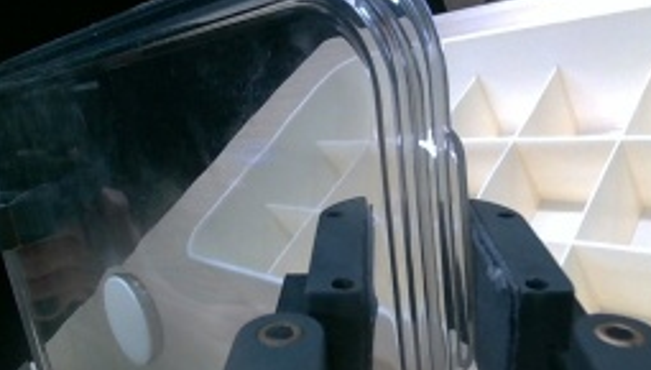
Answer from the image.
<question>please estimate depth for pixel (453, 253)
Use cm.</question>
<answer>9.8</answer>
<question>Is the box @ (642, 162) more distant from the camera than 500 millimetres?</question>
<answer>No</answer>
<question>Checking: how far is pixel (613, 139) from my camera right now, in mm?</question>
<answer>253</answer>
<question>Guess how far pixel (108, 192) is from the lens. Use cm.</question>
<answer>24.7</answer>
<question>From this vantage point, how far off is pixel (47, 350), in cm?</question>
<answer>31.2</answer>
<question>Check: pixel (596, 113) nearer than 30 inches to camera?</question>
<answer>Yes</answer>
